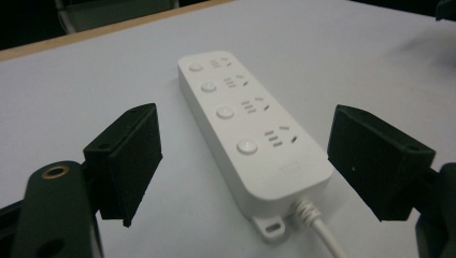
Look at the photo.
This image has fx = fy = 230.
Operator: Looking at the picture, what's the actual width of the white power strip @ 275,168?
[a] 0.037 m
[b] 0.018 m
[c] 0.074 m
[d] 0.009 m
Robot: c
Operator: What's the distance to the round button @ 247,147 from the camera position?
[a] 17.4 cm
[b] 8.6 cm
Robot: a
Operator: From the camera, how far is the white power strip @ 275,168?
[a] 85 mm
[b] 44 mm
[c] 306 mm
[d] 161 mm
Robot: d
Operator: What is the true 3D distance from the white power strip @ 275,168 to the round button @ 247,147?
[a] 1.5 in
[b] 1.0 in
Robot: b
